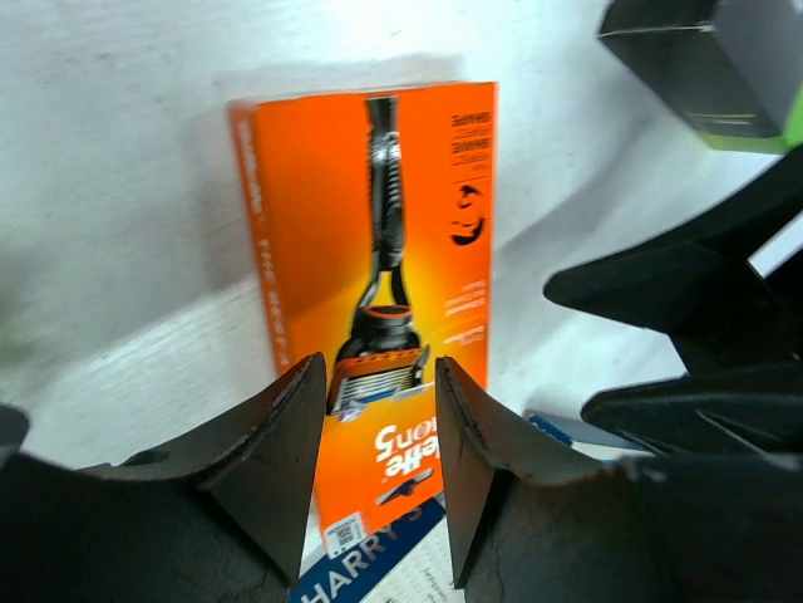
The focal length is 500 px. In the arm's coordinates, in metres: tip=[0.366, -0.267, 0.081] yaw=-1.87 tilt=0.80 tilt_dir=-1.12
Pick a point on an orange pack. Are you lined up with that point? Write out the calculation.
Orange pack: pixel (369, 185)
Going straight down, the gripper lands at: (318, 320)
Error right in the image ≈ 0.021 m
Error up in the image ≈ 0.046 m
Image right, in the arm's axes = (cos(yaw), sin(yaw)) = (cos(-1.87), sin(-1.87)) = (-0.295, -0.956)
Image up, in the arm's axes = (-sin(yaw), cos(yaw)) = (0.956, -0.295)
Move = error right × image right + error up × image up = 0.021 × (-0.295, -0.956) + 0.046 × (0.956, -0.295) = (0.038, -0.034) m
Goal = tip + move = (0.366, -0.267) + (0.038, -0.034) = (0.404, -0.301) m
Distance to move = √(0.038² + (-0.034)²) = 0.051 m
Lined up (within 0.02 m)? 0.051 ≥ 0.02, so no
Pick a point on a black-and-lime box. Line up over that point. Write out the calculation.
Black-and-lime box: pixel (720, 59)
Going straight down, the gripper lands at: (318, 320)
Error right in the image ≈ 0.203 m
Error up in the image ≈ 0.095 m
Image right, in the arm's axes = (cos(yaw), sin(yaw)) = (cos(-1.87), sin(-1.87)) = (-0.295, -0.956)
Image up, in the arm's axes = (-sin(yaw), cos(yaw)) = (0.956, -0.295)
Move = error right × image right + error up × image up = 0.203 × (-0.295, -0.956) + 0.095 × (0.956, -0.295) = (0.031, -0.222) m
Goal = tip + move = (0.366, -0.267) + (0.031, -0.222) = (0.397, -0.489) m
Distance to move = √(0.031² + (-0.222)²) = 0.224 m
Lined up to begin with (within 0.02 m)? 0.224 ≥ 0.02, so no
